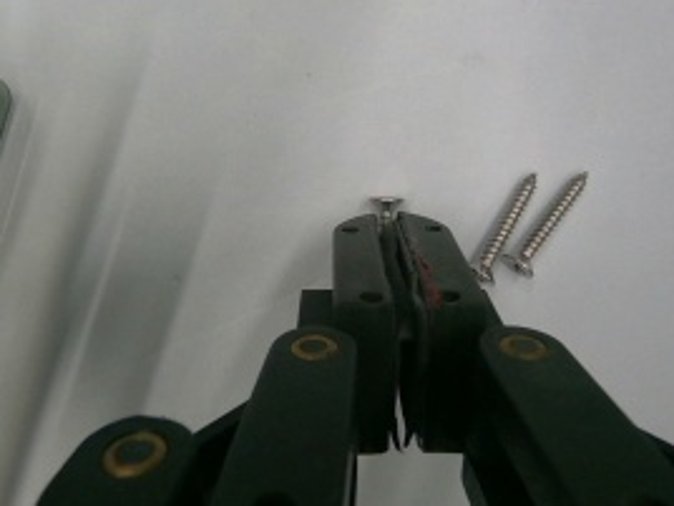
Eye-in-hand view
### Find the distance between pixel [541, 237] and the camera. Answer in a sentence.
The photo places pixel [541, 237] at a depth of 0.108 m.

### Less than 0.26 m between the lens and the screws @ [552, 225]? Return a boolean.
True

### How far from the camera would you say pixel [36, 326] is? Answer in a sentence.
The z-distance from the camera to pixel [36, 326] is 0.109 m.

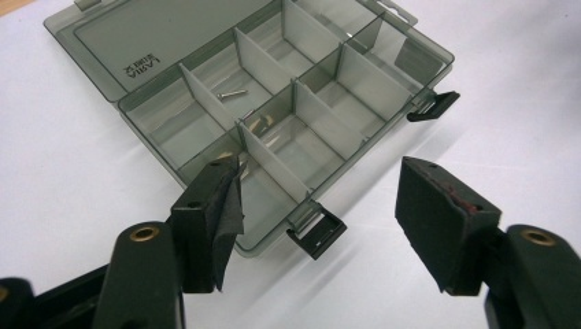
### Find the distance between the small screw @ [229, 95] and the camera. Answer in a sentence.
The photo places the small screw @ [229, 95] at a depth of 0.240 m.

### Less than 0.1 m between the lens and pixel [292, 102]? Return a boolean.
False

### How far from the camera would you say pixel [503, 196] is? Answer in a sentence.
The z-distance from the camera to pixel [503, 196] is 0.216 m.

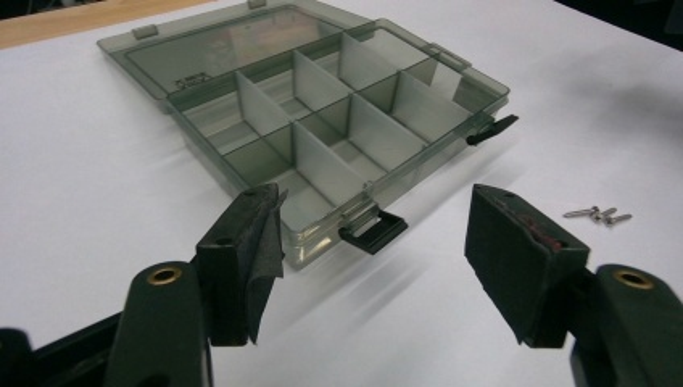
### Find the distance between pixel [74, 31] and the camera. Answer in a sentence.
The photo places pixel [74, 31] at a depth of 0.345 m.

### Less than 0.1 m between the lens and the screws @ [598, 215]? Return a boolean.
False

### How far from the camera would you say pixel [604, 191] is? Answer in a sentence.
The z-distance from the camera to pixel [604, 191] is 0.256 m.

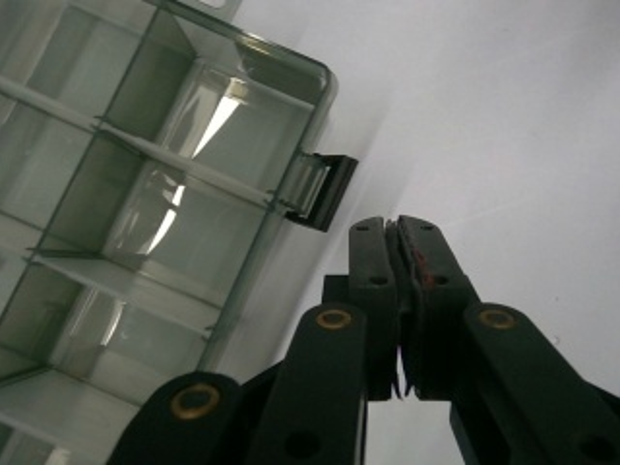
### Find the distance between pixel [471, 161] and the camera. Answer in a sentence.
The photo places pixel [471, 161] at a depth of 0.180 m.

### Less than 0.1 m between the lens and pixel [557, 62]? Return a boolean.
False

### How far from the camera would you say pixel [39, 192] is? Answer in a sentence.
The z-distance from the camera to pixel [39, 192] is 0.186 m.

